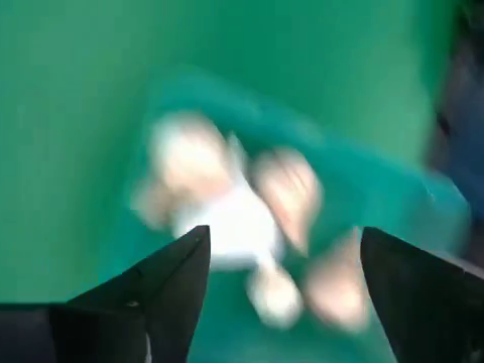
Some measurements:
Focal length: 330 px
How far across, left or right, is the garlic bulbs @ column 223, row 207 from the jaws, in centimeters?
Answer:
It comes to 2.3 centimeters to the left.
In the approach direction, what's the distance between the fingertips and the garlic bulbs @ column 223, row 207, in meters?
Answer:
0.069 meters.
